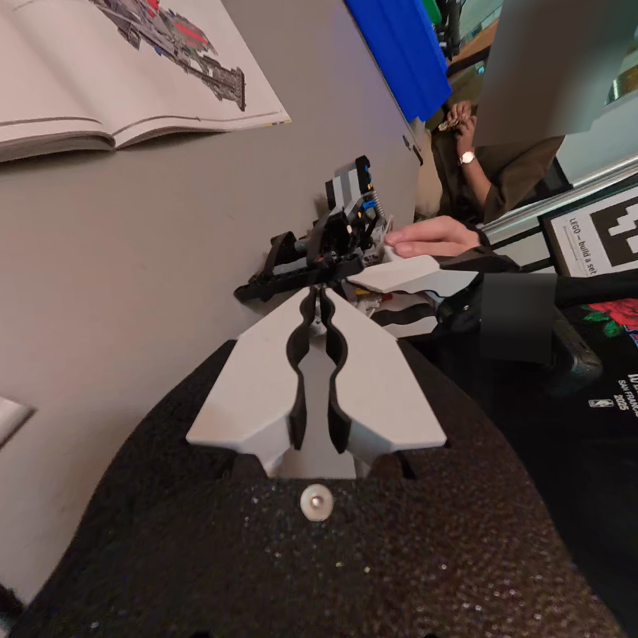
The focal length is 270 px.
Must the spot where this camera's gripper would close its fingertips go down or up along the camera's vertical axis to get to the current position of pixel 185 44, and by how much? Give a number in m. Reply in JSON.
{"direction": "up", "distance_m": 0.185}

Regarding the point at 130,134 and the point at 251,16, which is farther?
the point at 251,16

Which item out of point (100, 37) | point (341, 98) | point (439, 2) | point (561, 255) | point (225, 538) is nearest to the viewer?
point (225, 538)

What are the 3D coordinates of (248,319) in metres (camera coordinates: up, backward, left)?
(-0.001, -0.177, 0.047)

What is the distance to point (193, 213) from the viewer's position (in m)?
0.168

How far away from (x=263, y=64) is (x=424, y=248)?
0.247 m

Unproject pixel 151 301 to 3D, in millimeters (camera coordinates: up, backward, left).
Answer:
(9, -137, 86)

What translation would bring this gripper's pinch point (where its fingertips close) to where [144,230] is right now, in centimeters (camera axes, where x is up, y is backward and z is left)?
(3.3, 0.9, 9.4)

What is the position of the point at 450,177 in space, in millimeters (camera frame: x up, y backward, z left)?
(618, -1167, -574)

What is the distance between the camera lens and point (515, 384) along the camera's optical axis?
28.4 centimetres

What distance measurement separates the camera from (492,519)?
0.051 m

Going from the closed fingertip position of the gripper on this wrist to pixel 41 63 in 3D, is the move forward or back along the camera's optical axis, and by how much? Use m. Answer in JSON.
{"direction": "back", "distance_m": 0.037}

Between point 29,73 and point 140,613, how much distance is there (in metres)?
0.185

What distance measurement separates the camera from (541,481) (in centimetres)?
23.9

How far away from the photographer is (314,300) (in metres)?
0.131

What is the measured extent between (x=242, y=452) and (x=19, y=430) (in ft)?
0.310

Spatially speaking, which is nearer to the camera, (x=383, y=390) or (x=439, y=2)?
(x=383, y=390)

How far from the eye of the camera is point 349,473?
20.7 cm

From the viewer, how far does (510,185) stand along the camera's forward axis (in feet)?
3.431

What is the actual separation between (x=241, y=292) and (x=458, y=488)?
146 mm

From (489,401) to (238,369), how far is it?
29.9cm

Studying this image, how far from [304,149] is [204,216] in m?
0.166

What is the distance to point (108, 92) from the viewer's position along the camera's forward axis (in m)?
0.138

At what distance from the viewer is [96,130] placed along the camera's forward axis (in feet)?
0.411

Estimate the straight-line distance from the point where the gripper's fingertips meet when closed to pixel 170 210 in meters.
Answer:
0.100

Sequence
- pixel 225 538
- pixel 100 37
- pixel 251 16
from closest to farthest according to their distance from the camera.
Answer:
1. pixel 225 538
2. pixel 100 37
3. pixel 251 16

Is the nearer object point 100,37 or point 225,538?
point 225,538
